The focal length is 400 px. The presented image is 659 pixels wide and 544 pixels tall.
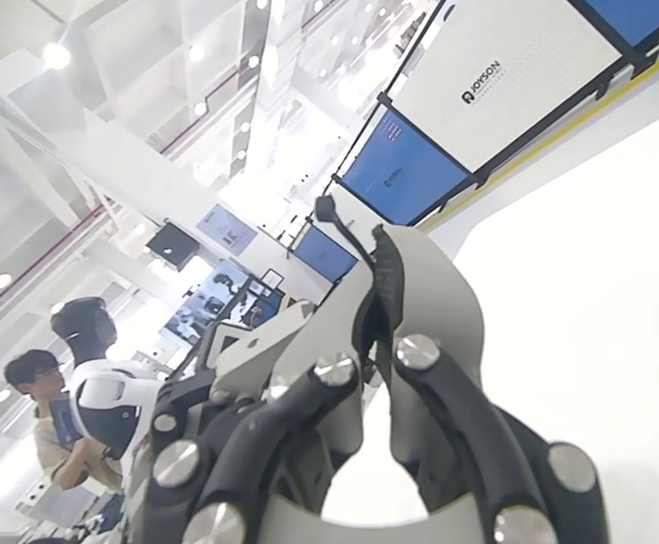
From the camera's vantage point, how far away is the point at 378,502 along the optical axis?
1.421 ft

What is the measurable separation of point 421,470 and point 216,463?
0.141 feet

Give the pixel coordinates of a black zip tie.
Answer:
[343, 225]

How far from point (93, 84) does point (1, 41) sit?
0.889 metres

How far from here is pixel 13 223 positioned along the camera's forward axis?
442.0 centimetres

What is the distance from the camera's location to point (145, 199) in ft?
12.761

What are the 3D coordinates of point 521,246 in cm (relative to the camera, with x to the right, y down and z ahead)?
(25.6, -3.4, 48.8)

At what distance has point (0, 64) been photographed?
300.8 centimetres

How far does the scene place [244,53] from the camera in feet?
17.008

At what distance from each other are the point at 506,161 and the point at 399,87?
33.92 inches

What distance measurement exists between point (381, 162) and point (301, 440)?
3.246 m

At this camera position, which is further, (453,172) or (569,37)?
(453,172)

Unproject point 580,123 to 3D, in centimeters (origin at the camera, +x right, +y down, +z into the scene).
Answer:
(130.9, -77.7, 182.4)

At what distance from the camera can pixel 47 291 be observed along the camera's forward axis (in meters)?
5.101

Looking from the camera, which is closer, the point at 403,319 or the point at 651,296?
the point at 403,319

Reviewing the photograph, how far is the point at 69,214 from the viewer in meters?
4.776

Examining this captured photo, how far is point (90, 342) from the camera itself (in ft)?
4.669

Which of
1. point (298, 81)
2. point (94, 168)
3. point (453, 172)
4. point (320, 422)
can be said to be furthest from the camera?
point (298, 81)
